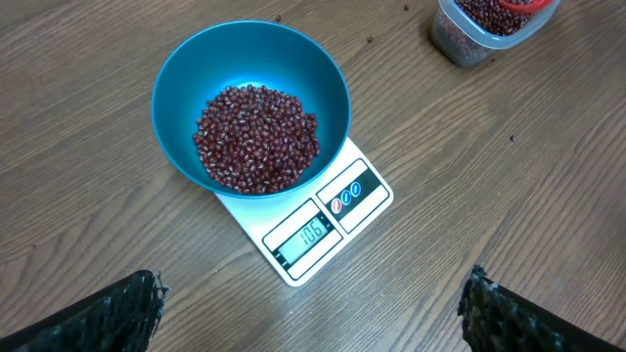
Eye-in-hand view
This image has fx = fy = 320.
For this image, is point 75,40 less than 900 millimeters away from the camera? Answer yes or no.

yes

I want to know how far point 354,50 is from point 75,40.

340 millimeters

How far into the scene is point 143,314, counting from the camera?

87 millimeters

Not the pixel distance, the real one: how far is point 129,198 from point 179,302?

120 millimeters

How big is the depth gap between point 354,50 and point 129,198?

91 millimeters

